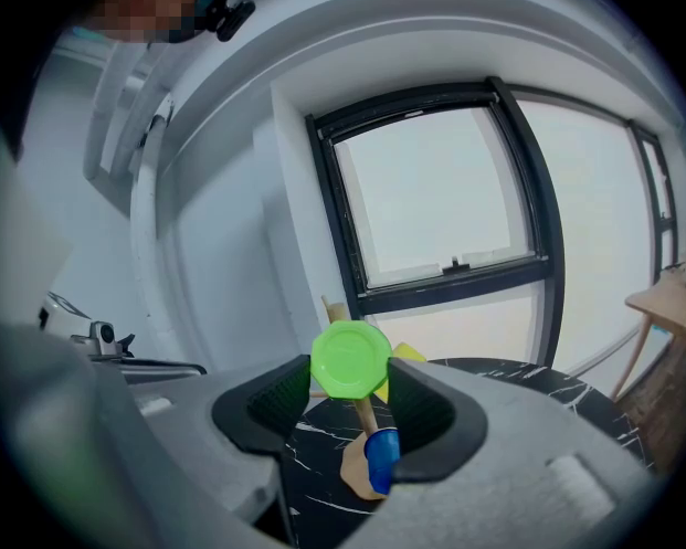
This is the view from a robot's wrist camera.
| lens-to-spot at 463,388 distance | 5.1 cm |
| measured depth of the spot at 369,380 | 8.7 cm |
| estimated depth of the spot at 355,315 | 68.0 cm |
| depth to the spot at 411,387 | 6.7 cm |
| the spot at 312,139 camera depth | 60.6 cm |
